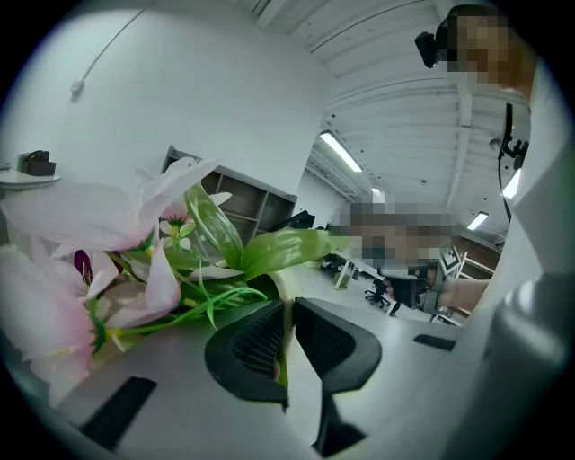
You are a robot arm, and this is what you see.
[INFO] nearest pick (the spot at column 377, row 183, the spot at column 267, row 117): the spot at column 267, row 117
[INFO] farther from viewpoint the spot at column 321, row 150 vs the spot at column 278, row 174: the spot at column 321, row 150
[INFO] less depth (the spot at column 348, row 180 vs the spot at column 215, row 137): the spot at column 215, row 137
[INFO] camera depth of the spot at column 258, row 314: 8cm
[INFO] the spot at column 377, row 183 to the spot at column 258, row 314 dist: 432cm
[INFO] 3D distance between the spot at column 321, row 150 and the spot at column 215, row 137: 274cm
